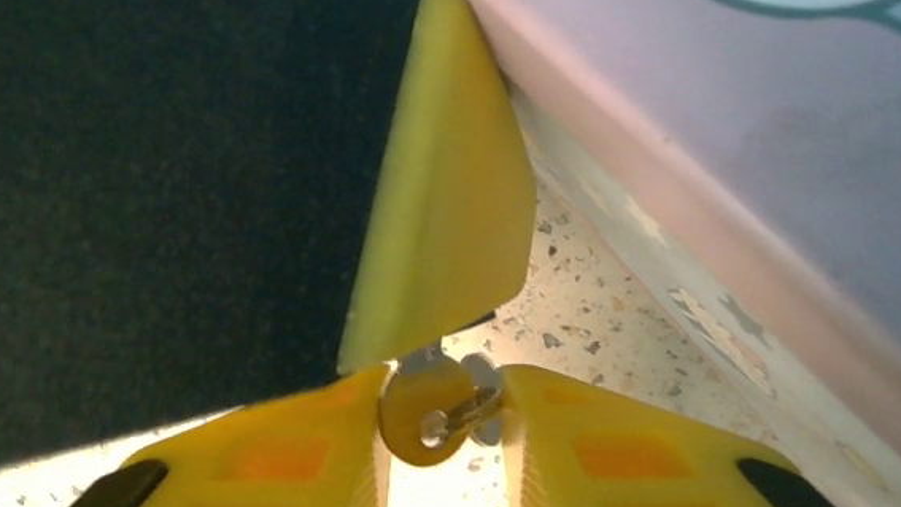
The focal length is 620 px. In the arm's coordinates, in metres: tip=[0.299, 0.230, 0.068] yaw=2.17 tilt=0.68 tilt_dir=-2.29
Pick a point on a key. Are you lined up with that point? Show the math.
Key: at (428, 417)
Spot straight below the gripper: (446, 394)
Gap right in the image ≈ 0.000 m
Gap up in the image ≈ -0.001 m
Image right, in the arm's axes = (cos(yaw), sin(yaw)) = (cos(2.17), sin(2.17)) = (-0.564, 0.826)
Image up, in the arm's axes = (-sin(yaw), cos(yaw)) = (-0.826, -0.564)
Move = gap right × image right + gap up × image up = 0.000 × (-0.564, 0.826) + (-0.001) × (-0.826, -0.564) = (0.001, 0.001) m
Goal = tip + move = (0.299, 0.230) + (0.001, 0.001) = (0.300, 0.231) m
Length of the move = √(0.001² + 0.001²) = 0.001 m
Lined up (within 0.02 m)? 0.001 < 0.02, so yes
